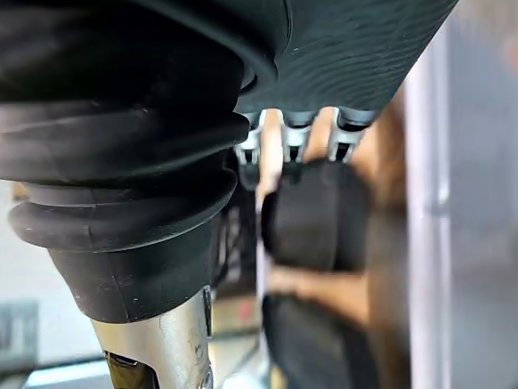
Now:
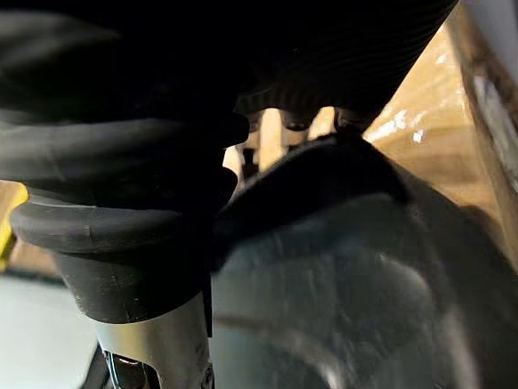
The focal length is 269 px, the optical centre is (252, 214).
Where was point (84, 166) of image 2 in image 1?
on the gripper
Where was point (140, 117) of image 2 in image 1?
on the gripper
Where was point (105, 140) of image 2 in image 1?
on the gripper
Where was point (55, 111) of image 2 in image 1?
on the gripper
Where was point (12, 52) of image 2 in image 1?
on the gripper
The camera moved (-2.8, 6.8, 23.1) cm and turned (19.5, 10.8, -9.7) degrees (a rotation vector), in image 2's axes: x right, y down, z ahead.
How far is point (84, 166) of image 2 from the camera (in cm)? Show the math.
Match in image 1: it moves with the camera, so can't triangulate
Depth by eye: about 5.1 cm
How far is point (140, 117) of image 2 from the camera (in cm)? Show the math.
Match in image 1: it moves with the camera, so can't triangulate
Depth by eye: about 5.2 cm
